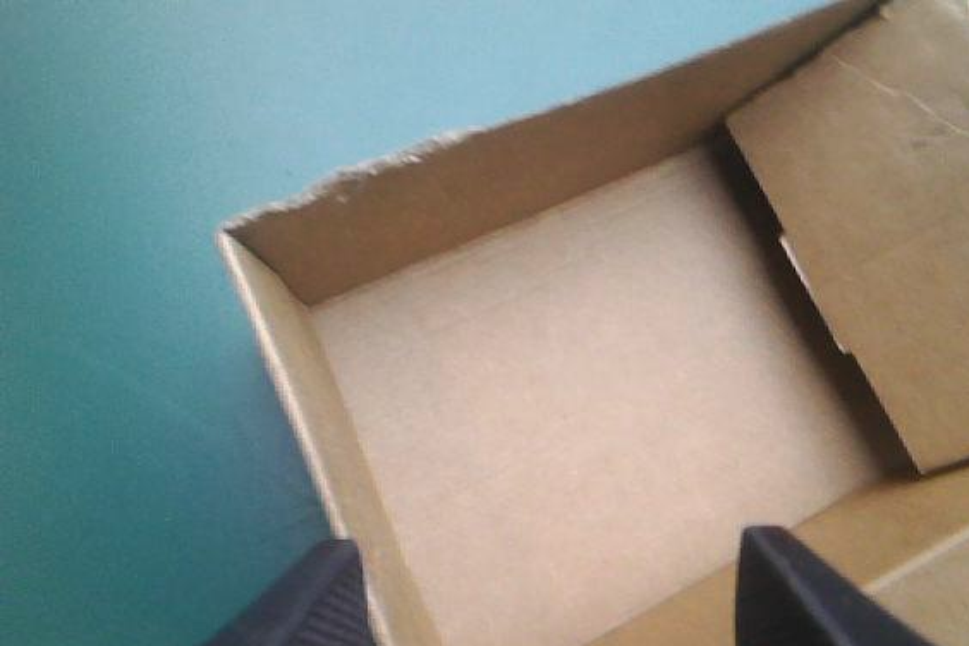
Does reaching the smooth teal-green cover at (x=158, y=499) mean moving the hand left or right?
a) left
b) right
a) left
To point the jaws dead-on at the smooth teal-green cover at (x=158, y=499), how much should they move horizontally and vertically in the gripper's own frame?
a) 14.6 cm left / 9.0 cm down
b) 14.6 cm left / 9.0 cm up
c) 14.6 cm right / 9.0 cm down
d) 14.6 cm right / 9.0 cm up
a) 14.6 cm left / 9.0 cm down
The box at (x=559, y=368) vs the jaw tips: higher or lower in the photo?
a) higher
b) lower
a) higher
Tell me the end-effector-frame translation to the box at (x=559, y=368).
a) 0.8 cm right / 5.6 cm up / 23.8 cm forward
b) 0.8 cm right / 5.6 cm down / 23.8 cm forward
b) 0.8 cm right / 5.6 cm down / 23.8 cm forward
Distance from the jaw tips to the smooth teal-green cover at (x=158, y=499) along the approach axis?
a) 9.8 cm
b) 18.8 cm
b) 18.8 cm
